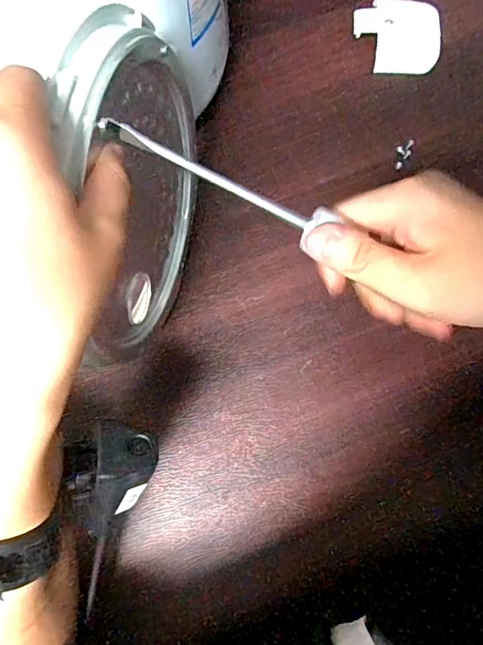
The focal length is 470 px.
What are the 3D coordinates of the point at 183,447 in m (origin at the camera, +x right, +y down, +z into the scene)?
(-0.045, 0.097, 0.361)

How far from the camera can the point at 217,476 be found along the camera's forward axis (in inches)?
13.99

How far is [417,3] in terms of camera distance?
0.450 metres

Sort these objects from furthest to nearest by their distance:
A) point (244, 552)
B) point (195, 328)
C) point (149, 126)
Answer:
point (195, 328) → point (244, 552) → point (149, 126)

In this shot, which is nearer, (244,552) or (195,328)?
(244,552)

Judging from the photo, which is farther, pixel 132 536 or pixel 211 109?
pixel 211 109

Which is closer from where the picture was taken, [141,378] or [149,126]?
[149,126]

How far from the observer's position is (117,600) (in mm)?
332

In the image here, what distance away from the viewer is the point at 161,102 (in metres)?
0.294

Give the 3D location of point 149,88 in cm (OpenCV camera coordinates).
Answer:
(-5.2, -13.2, 27.4)

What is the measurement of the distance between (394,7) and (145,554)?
0.520 meters

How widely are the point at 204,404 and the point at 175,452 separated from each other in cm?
4.2

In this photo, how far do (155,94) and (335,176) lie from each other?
0.628ft

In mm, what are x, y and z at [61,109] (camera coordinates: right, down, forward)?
(-74, -87, 198)

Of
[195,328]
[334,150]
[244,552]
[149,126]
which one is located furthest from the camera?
[334,150]

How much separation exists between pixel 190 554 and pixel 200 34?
373mm

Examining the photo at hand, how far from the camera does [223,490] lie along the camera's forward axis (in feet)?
1.157

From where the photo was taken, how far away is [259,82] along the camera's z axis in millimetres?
447

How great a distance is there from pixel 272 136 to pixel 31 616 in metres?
0.393

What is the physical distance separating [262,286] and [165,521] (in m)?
0.200

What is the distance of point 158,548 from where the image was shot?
0.345 metres

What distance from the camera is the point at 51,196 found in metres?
0.169

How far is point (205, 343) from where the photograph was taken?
0.381 meters
